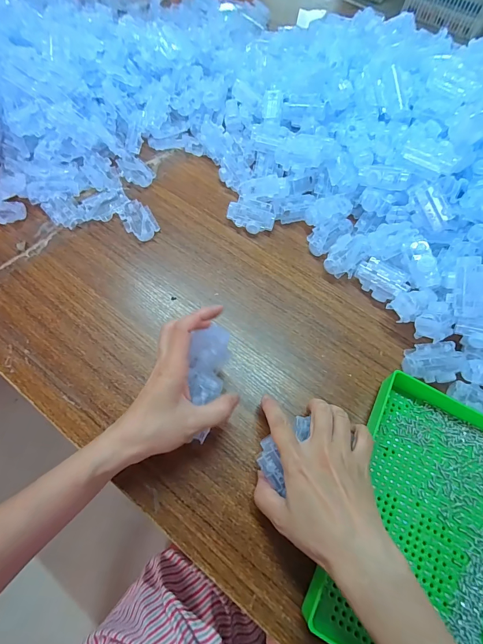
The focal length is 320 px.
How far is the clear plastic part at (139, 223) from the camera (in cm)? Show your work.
Edges: (125, 204), (157, 232)
Actual span ≈ 6.2 cm
Span in pixels = sqrt((157 - 125)^2 + (232 - 204)^2) = 43 px
Depth = focal length * actual span / span in pixels = 320 * 6.2 / 43 = 46.1 cm
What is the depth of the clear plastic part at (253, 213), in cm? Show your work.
Edges: (226, 215), (275, 215)
Actual span ≈ 7.1 cm
Span in pixels = 275 - 226 = 49 px
Depth = focal length * actual span / span in pixels = 320 * 7.1 / 49 = 46.4 cm
